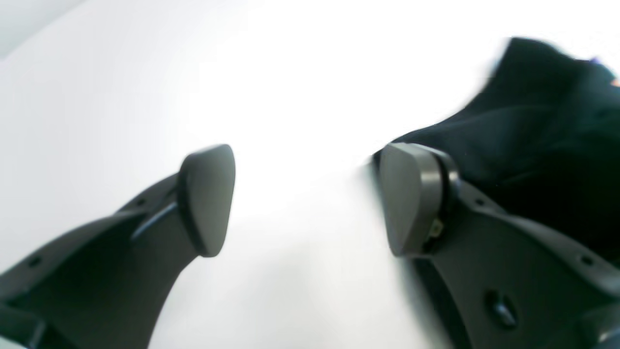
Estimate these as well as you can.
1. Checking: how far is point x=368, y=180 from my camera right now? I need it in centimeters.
Roughly 22.5 centimetres.
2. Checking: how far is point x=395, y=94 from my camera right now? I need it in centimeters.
Roughly 24.8 centimetres.
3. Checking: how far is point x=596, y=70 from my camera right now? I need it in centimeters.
Roughly 21.2 centimetres.
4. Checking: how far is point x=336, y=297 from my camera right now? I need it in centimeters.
Roughly 19.7 centimetres.
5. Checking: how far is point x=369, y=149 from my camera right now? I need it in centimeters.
Roughly 23.3 centimetres.
